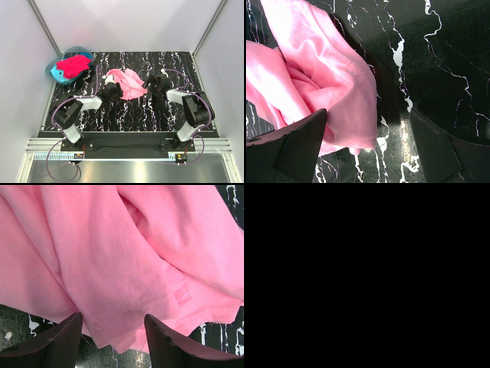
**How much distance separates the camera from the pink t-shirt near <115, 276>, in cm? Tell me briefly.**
14.5cm, roughly.

